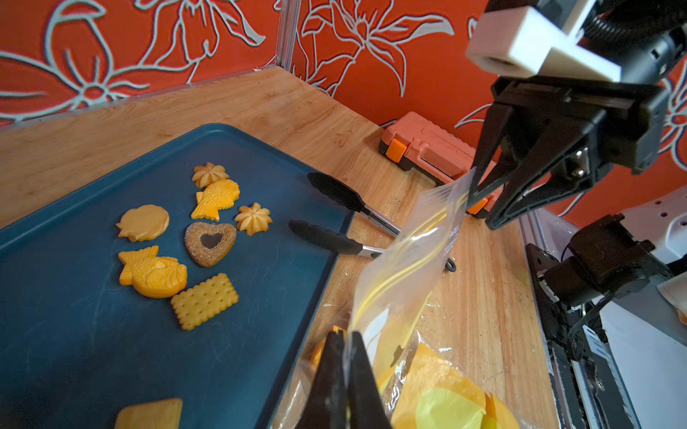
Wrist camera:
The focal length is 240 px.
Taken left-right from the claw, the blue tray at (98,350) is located 18.8 cm left.
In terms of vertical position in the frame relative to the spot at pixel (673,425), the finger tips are further up.
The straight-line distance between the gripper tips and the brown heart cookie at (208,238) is 22.1 cm.
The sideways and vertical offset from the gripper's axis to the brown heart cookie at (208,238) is 14.9 cm left and 5.6 cm down.
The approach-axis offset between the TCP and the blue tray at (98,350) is 5.4 cm.
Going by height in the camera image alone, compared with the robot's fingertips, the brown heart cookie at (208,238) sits higher.
